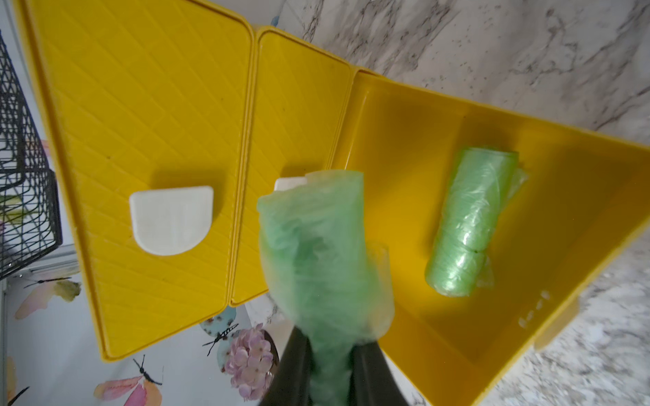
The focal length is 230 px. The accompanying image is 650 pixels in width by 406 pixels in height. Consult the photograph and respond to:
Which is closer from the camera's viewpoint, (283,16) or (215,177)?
(215,177)

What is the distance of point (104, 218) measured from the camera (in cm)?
10.2

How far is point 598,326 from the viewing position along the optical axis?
0.146 meters

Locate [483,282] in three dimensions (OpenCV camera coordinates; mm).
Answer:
(124, 59, 182)

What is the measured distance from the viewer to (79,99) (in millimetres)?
83

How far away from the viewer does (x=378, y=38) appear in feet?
0.755

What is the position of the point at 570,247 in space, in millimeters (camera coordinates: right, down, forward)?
(157, 27, 147)

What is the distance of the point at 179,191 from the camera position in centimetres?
11.1

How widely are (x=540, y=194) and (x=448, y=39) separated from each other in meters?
0.131

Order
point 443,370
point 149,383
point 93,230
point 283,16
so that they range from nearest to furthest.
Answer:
point 93,230
point 443,370
point 283,16
point 149,383

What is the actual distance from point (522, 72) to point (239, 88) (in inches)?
7.28

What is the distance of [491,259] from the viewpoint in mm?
180

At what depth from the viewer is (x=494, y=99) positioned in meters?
0.170

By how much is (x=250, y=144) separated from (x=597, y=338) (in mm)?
244

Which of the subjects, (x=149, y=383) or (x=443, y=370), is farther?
(x=149, y=383)

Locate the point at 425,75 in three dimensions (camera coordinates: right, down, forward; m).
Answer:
(0.088, -0.105, 0.202)

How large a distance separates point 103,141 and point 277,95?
0.264 feet

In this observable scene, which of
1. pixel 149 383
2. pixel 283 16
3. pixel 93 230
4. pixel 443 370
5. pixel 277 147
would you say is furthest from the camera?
pixel 149 383

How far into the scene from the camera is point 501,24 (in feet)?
0.528

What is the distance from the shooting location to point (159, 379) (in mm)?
482

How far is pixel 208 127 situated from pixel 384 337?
0.664 ft

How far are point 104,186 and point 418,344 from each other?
241 millimetres

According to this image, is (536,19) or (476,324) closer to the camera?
(536,19)
